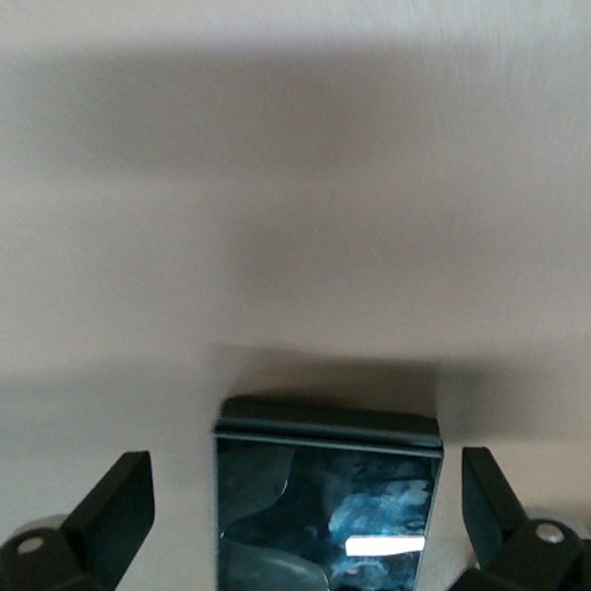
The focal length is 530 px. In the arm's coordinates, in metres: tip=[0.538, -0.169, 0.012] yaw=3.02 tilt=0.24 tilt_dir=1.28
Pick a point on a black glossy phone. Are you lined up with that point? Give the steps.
Black glossy phone: pixel (324, 504)
Where the gripper would land: (307, 458)
Offset right in the picture ~ 0.005 m
Offset up in the picture ~ -0.016 m
Picture right, in the arm's axes = (cos(yaw), sin(yaw)) = (cos(3.02), sin(3.02)) = (-0.993, 0.121)
Picture up, in the arm's axes = (-sin(yaw), cos(yaw)) = (-0.121, -0.993)
Move = offset right * picture right + offset up * picture up = 0.005 * (-0.993, 0.121) + (-0.016) * (-0.121, -0.993) = (-0.003, 0.016) m
Goal = tip + move = (0.538, -0.169) + (-0.003, 0.016) = (0.535, -0.153) m
Length of the move = sqrt((-0.003)**2 + 0.016**2) = 0.016 m
Lined up (within 0.02 m)? 0.016 < 0.02, so yes
